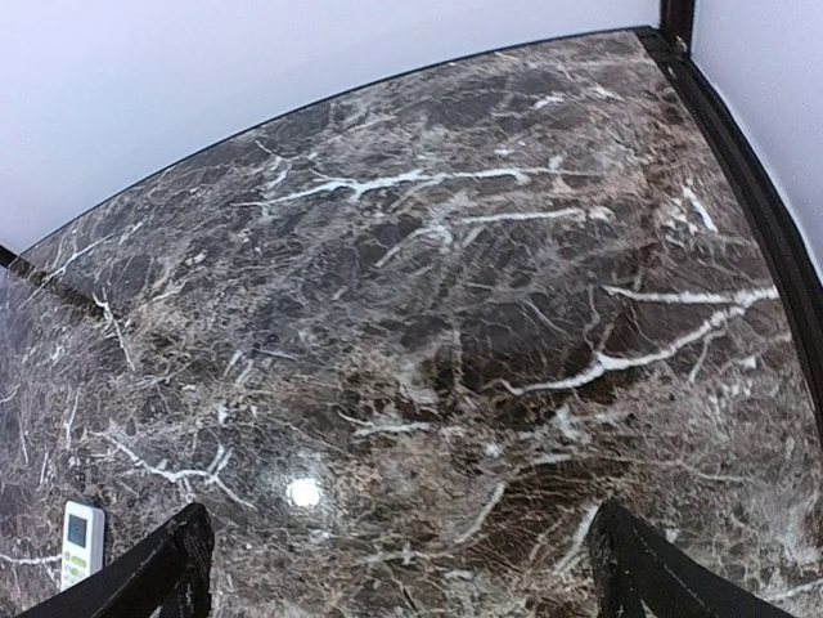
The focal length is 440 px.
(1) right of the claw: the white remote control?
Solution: No
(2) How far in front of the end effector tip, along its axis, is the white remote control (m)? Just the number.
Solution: 0.119
